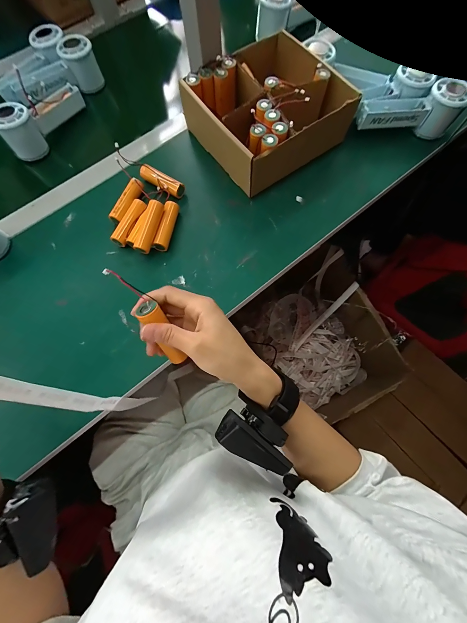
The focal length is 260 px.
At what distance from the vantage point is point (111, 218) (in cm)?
37.5

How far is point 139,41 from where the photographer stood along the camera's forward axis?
1.958 ft

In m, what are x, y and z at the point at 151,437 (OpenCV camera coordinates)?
(-0.141, 0.217, 0.441)

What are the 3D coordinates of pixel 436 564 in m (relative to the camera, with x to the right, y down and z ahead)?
(0.120, 0.150, 0.152)

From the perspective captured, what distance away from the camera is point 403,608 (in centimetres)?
13.6

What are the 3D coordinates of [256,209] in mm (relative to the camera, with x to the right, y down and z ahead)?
(35, -156, 392)

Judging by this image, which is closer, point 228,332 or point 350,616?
point 350,616

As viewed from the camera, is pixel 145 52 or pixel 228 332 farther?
pixel 145 52

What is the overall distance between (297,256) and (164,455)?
37.1 cm

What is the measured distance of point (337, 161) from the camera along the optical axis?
1.347 ft

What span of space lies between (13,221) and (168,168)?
0.253 m

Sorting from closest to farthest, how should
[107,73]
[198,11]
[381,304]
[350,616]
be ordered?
[350,616]
[198,11]
[107,73]
[381,304]

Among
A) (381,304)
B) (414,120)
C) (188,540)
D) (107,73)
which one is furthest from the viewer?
(381,304)

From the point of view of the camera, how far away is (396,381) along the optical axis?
0.689 meters

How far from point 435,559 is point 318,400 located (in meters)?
0.727

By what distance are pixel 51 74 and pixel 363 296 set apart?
85.1cm

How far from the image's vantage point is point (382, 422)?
85.2cm

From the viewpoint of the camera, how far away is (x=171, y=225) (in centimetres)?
37.4

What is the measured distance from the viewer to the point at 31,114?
0.398 meters

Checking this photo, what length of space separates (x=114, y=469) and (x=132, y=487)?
0.054 meters

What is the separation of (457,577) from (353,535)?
0.056 metres

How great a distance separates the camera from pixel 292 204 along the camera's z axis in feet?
1.290

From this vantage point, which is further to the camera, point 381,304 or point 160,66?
point 381,304
